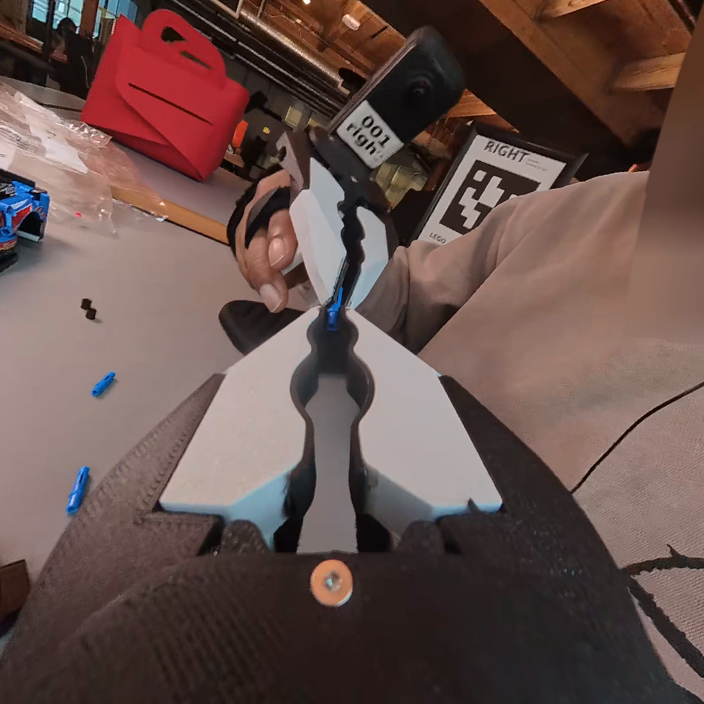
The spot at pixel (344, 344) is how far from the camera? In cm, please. 43.2
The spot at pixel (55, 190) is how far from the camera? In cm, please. 41.5
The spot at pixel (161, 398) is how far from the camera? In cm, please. 25.1
